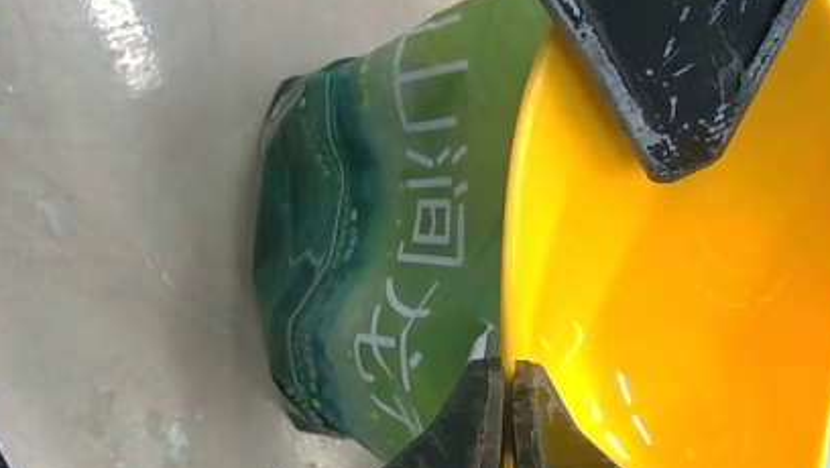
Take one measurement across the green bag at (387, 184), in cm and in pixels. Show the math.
Actual size ≈ 16.3 cm
Endpoints: (344, 433), (415, 28)
Size in pixels = √((415 - 344)² + (433 - 28)²) = 411 px
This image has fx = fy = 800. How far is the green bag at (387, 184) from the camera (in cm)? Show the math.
Depth = focal length · actual size / size in pixels = 800 · 16.3 / 411 = 31.7 cm
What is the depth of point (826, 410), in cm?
14.2
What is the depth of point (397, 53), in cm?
29.9
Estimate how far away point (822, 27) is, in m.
0.120
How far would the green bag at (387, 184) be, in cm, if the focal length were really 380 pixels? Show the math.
Depth = focal length · actual size / size in pixels = 380 · 16.3 / 411 = 15.1 cm
